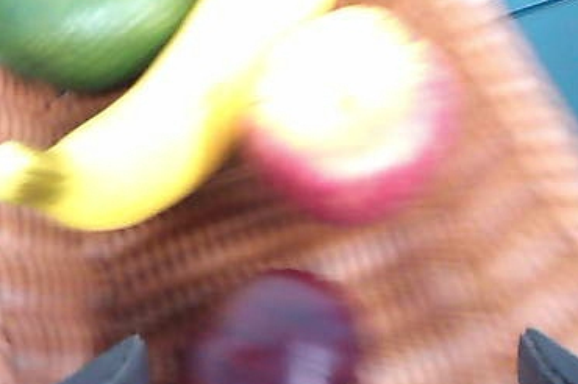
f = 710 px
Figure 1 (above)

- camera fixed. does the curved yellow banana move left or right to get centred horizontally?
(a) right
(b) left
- a
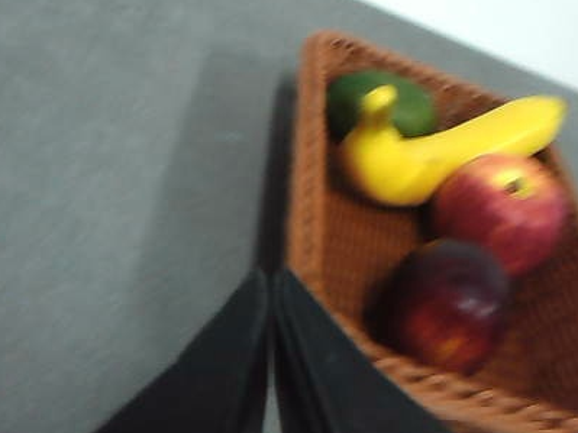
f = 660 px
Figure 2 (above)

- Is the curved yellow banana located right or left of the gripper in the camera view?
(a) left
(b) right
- b
